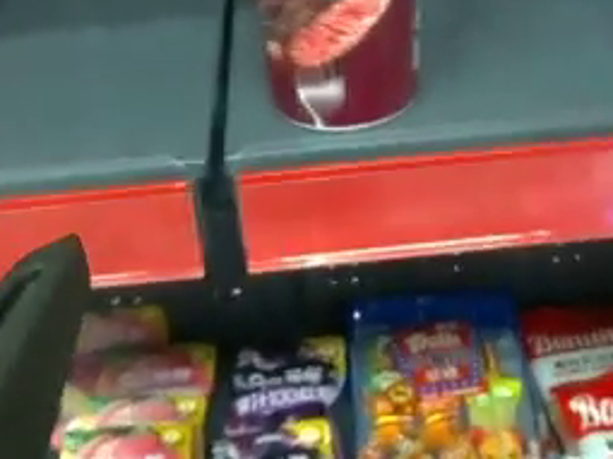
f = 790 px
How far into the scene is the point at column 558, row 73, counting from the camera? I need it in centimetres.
34.2 cm

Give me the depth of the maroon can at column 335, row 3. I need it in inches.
11.5 in

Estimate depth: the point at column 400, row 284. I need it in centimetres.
74.6 cm

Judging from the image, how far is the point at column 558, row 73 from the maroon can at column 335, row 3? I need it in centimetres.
11.1 cm

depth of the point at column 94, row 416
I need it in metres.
0.697 m

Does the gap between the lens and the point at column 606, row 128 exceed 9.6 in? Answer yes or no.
yes

